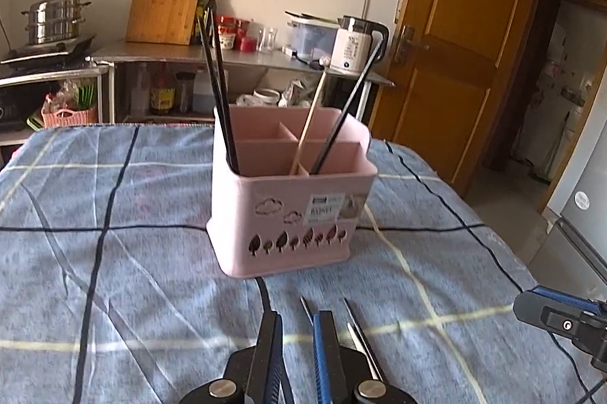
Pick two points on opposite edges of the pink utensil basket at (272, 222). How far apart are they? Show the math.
True size ≈ 17.1 cm
Edge pixels: (290, 270), (294, 108)
Size in the image = √((294 − 290)² + (270 − 108)²) = 162 px
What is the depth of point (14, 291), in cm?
24.4
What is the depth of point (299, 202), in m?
0.31
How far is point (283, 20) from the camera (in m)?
1.46
